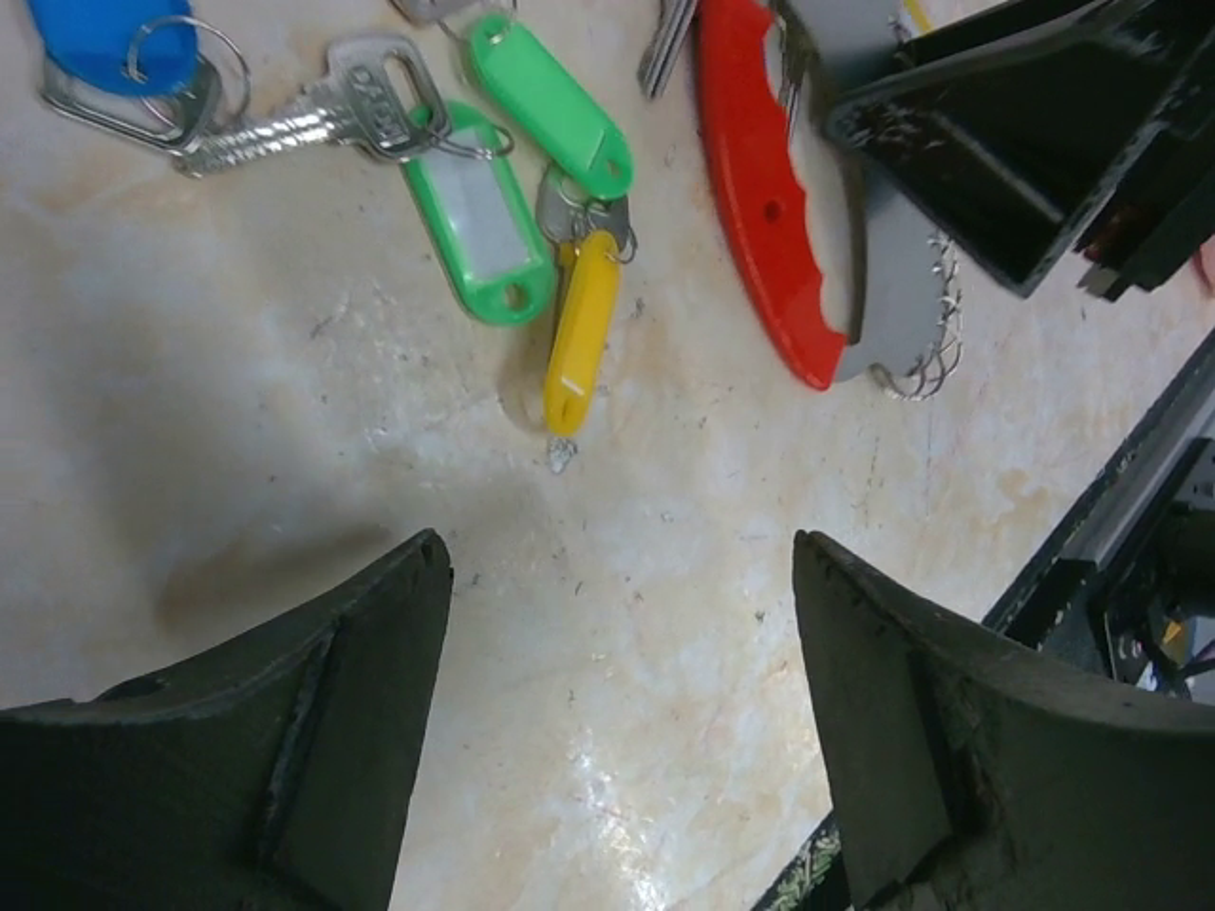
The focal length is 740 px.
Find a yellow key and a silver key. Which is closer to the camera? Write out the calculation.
Yellow key: at (593, 289), depth ≈ 16.9 cm
Silver key: at (348, 109), depth ≈ 14.3 cm
Compare the depths: 14.3 < 16.9
Answer: silver key
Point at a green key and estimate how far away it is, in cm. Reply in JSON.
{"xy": [517, 71], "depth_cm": 16.0}
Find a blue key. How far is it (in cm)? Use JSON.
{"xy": [86, 33], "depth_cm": 11.4}
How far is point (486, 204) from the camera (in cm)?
15.9
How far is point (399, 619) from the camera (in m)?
0.12
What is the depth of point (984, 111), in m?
0.19
